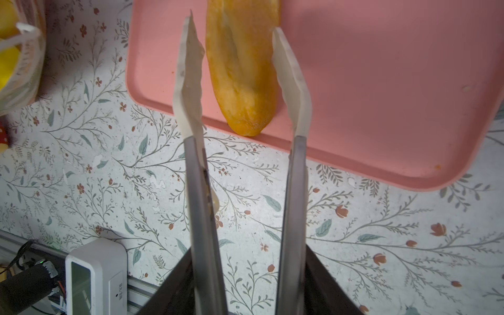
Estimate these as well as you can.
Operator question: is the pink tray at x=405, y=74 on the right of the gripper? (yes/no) Yes.
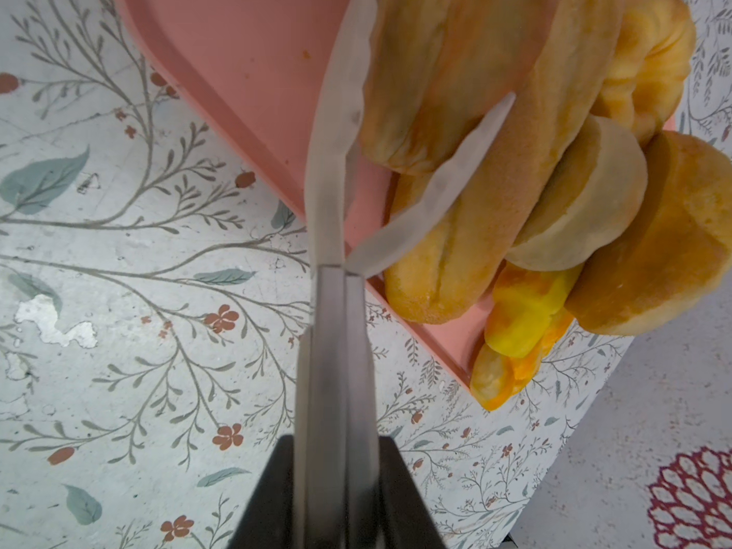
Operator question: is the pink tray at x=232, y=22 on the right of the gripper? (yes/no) No.
